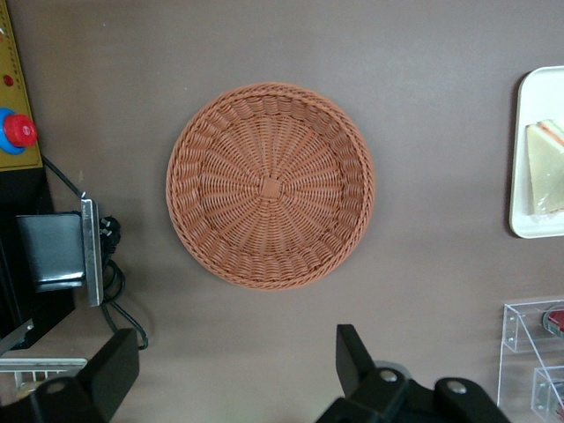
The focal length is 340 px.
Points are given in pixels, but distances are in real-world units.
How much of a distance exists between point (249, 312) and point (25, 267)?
326 millimetres

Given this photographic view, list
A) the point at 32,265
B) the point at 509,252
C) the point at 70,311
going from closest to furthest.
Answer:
1. the point at 32,265
2. the point at 70,311
3. the point at 509,252

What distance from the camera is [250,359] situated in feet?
1.96

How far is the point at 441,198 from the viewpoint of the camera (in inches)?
21.82

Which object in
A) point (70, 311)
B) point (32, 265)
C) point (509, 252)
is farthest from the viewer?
point (509, 252)

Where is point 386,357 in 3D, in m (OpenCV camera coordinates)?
(0.183, 0.254, 0.612)

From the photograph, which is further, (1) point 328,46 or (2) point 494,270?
(2) point 494,270

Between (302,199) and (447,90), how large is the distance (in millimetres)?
276

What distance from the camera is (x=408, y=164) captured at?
0.54 meters

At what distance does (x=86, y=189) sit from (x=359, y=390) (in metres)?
0.54

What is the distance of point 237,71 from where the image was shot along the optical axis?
497mm

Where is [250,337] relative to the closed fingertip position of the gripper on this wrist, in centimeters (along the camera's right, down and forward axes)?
(-4.6, 15.7, 42.5)

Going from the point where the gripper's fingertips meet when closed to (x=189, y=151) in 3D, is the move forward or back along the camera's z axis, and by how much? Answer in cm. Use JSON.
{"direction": "forward", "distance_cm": 31.5}

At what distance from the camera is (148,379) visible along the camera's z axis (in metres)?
0.60

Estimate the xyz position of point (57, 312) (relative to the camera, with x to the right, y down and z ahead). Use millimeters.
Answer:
(-340, 144, 508)

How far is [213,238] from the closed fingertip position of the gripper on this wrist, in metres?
0.37

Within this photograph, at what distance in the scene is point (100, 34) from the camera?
18.85 inches

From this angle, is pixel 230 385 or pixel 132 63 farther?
pixel 230 385

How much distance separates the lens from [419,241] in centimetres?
56.8

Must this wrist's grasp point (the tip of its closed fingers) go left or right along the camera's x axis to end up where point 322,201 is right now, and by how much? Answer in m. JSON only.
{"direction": "right", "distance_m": 0.070}

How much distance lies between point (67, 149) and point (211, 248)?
0.26 m

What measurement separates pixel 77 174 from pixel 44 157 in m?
0.05

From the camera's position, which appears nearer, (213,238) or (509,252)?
(213,238)

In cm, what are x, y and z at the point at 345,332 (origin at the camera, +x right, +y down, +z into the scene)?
(2.5, 4.8, 14.0)

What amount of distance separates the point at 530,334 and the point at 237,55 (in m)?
0.69

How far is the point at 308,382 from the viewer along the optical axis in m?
0.61

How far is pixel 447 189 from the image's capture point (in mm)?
552
